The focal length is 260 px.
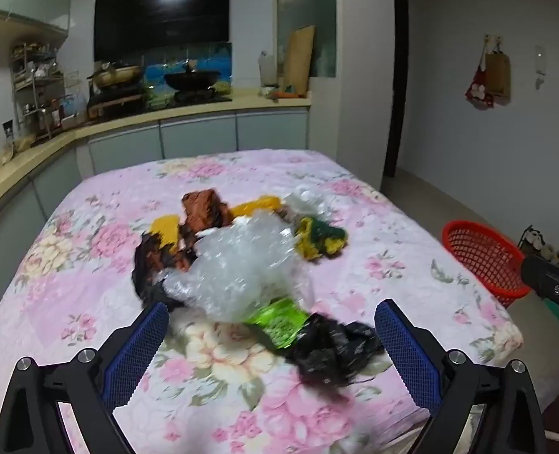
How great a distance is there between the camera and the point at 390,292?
9.91 inches

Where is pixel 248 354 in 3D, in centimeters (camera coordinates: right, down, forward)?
(-2.5, 10.5, 19.3)

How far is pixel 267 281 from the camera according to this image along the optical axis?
0.623 ft

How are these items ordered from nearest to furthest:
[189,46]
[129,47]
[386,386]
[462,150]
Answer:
[386,386], [129,47], [189,46], [462,150]

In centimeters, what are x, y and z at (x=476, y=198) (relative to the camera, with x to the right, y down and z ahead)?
(163.5, -24.6, 166.8)

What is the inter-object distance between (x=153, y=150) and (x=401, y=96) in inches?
86.95

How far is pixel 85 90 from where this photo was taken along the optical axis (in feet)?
3.621

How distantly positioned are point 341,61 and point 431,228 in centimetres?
132.4

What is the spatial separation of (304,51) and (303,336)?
134.4 centimetres

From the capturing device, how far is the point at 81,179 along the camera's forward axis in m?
0.969

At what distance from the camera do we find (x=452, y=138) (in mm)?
1748

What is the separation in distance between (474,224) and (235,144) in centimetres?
107.2

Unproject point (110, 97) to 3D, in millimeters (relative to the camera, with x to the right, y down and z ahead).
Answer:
(-828, -653, 955)

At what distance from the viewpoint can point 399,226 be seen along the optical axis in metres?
0.367

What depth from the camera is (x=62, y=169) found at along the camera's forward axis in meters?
0.753

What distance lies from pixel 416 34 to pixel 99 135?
260.9 centimetres

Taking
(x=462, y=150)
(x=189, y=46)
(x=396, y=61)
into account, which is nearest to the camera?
(x=189, y=46)

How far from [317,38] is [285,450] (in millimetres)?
1404

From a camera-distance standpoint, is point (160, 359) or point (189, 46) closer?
point (160, 359)

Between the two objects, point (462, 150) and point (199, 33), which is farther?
point (462, 150)

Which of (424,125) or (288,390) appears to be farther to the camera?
(424,125)

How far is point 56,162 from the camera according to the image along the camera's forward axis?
694 mm

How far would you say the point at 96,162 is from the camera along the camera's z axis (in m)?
0.967
